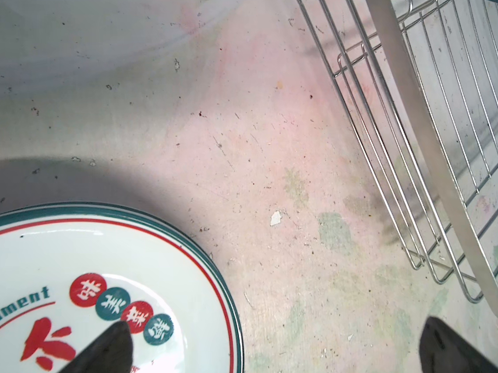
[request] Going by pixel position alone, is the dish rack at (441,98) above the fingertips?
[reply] Yes.
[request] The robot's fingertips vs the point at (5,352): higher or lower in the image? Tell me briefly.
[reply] The robot's fingertips are higher in the image.
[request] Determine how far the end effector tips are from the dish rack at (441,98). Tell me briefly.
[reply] That's about 34.9cm.
